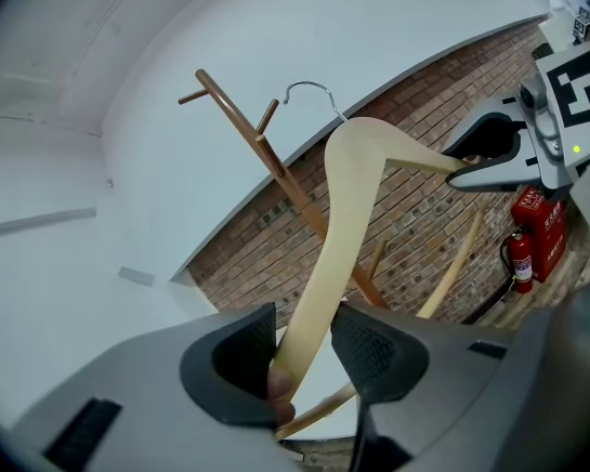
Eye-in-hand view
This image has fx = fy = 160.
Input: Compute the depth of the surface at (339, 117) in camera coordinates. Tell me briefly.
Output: Somewhere near 525 mm.
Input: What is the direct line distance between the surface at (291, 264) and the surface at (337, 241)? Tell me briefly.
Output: roughly 746 mm
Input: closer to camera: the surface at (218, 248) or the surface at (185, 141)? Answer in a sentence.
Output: The closer one is the surface at (185, 141).
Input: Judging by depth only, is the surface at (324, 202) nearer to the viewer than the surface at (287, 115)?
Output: no
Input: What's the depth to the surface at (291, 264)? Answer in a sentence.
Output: That's 818 mm.
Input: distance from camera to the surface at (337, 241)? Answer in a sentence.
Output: It's about 86 mm away.
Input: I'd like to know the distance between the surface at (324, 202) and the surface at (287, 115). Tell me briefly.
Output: Around 397 mm.
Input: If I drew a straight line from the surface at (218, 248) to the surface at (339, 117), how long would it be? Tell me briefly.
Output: 894 mm
